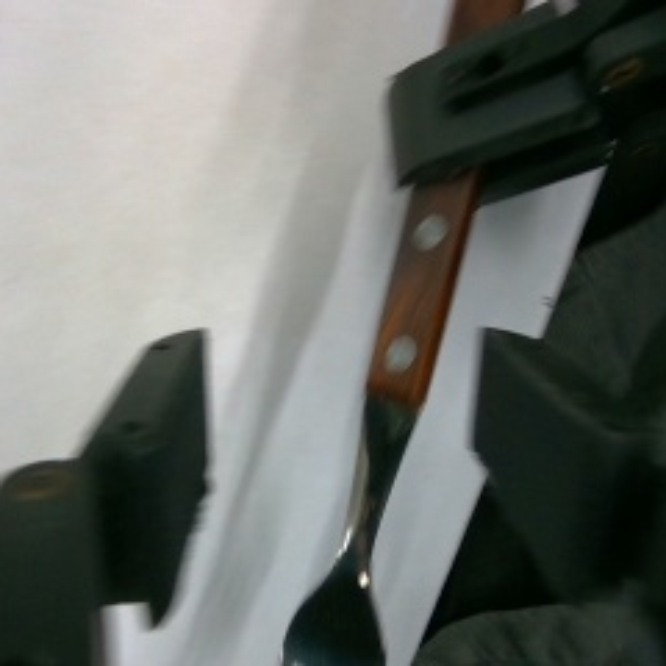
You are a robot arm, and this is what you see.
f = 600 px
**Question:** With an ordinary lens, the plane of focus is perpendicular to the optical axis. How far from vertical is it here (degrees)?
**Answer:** 75

